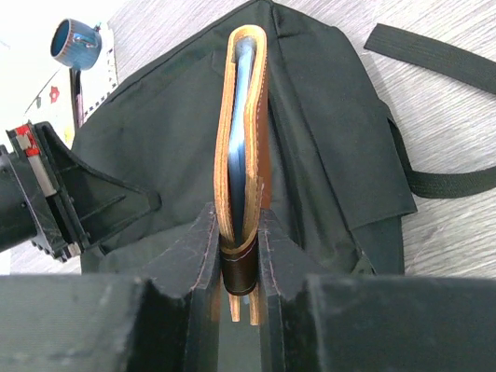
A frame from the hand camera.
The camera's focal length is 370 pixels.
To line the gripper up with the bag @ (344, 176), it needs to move 7.2 cm right.
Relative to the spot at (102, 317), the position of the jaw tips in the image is higher.
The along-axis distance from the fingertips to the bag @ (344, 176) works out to 8.4 cm.
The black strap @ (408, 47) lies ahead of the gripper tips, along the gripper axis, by 19.9 cm.
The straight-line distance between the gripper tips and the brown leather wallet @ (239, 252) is 3.3 cm.
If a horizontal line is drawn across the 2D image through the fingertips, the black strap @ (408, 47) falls above it.
